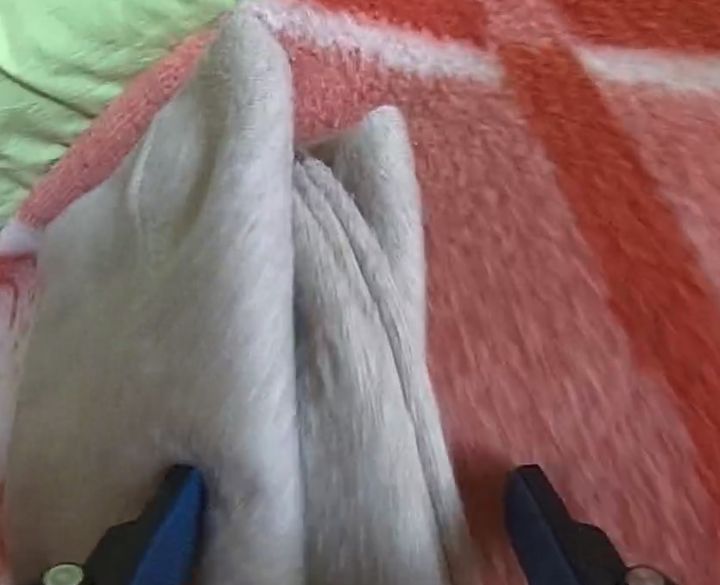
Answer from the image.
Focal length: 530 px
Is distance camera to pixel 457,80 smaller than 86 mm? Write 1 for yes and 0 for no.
0

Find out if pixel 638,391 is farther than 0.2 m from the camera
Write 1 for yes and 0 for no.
0

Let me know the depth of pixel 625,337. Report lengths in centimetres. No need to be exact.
The camera is 11 cm from pixel 625,337.

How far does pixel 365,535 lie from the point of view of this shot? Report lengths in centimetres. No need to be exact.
About 11 cm.

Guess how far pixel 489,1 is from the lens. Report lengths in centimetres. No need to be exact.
18 cm or so.

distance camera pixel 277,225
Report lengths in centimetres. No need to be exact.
It's about 14 cm away.

